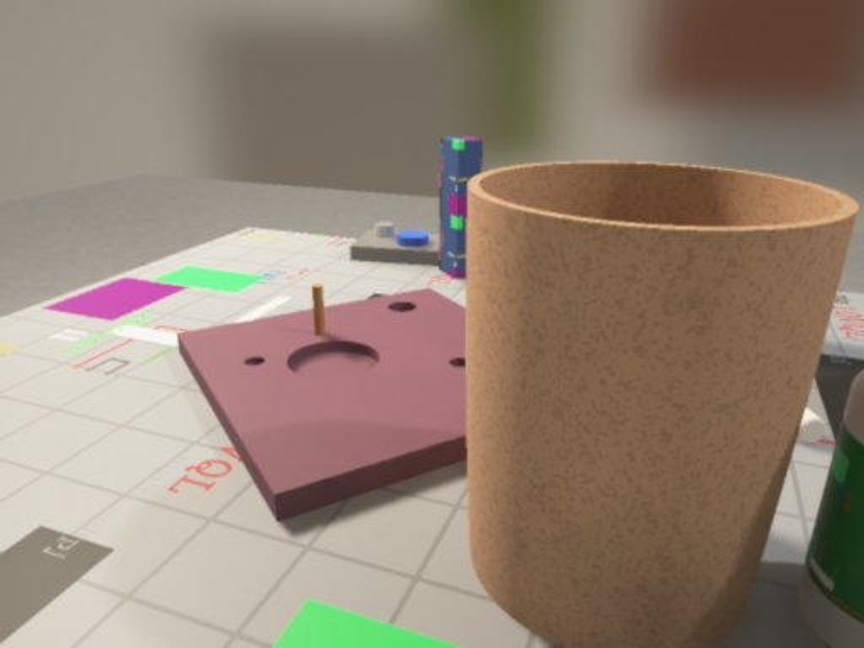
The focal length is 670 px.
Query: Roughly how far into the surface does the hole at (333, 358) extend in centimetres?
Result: 0.7
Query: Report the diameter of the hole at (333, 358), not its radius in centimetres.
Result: 5.3
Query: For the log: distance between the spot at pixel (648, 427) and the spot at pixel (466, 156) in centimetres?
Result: 39.4
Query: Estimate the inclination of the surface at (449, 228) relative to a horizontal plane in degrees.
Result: 90
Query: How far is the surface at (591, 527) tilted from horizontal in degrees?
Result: 88
